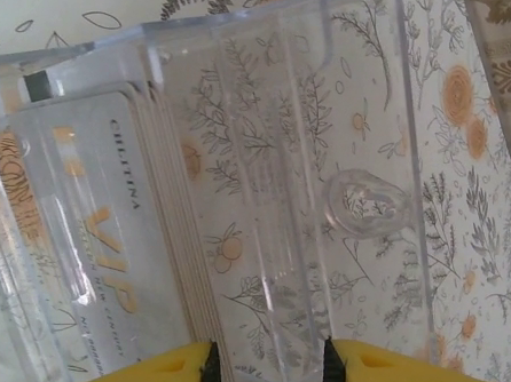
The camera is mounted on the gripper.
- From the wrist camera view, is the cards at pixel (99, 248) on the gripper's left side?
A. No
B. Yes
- B.
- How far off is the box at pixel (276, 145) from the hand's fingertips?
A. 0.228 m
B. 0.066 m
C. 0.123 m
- C.
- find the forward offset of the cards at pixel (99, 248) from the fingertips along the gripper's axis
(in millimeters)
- 20 mm
